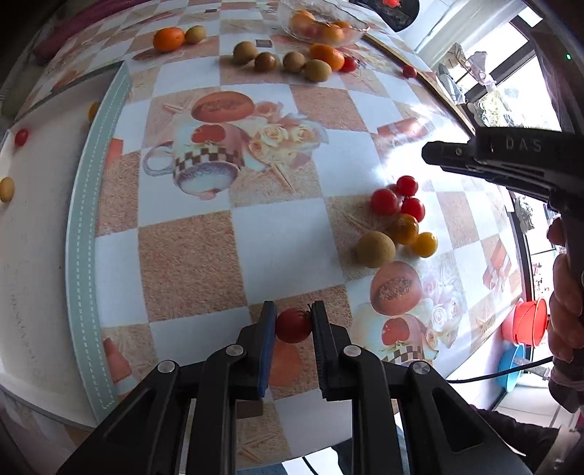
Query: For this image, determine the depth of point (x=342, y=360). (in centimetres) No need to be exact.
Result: approximately 7 centimetres
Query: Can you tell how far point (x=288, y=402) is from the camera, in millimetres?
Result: approximately 119 millimetres
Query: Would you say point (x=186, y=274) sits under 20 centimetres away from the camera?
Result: yes
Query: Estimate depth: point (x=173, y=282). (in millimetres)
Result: approximately 122 millimetres
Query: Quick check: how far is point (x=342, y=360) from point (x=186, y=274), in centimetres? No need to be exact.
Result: approximately 10 centimetres
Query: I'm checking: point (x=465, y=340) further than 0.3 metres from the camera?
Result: no
